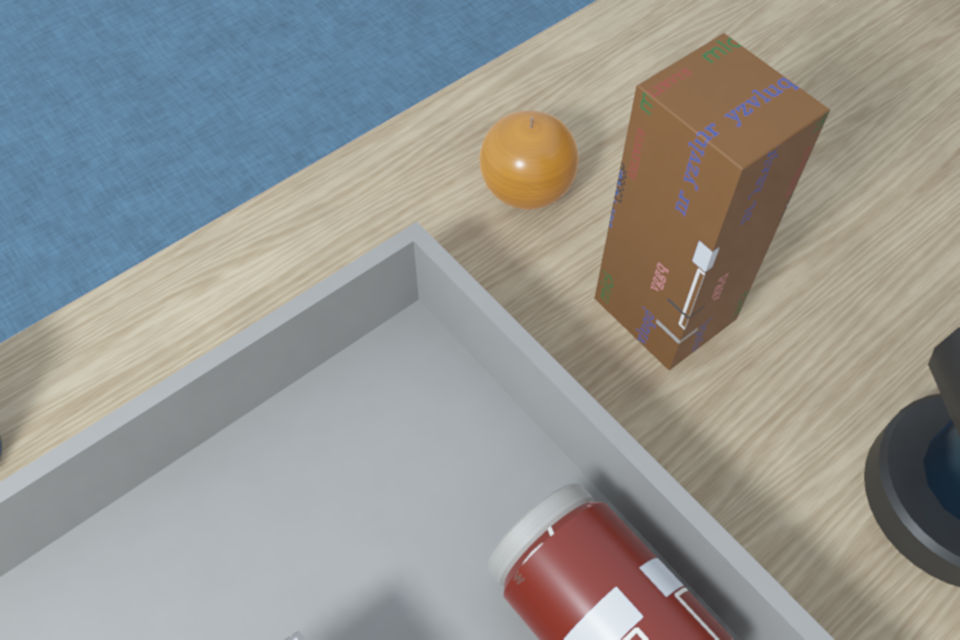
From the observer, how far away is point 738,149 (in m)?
0.49

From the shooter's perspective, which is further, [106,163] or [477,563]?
[106,163]

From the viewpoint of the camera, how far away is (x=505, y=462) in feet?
2.03

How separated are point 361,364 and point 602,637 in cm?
26.6

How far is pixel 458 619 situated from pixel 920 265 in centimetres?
44.5

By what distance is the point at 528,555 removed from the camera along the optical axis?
1.675ft

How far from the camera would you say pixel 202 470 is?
2.018 feet

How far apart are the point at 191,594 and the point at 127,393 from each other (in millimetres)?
158

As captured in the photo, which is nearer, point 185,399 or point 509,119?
point 185,399

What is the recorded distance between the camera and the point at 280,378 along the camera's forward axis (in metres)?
0.64

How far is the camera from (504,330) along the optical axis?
59.1 cm

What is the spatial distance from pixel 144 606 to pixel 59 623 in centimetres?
5.1

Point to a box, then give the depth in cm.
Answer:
(701, 194), 51.9 cm

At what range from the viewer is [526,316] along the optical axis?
26.99 inches

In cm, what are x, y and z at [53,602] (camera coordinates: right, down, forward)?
(-26.2, 17.4, 56.8)

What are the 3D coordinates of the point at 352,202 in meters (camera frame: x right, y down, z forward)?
(-0.103, -0.095, 0.743)

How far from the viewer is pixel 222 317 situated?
684mm

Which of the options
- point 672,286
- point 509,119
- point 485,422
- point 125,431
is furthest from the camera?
point 509,119
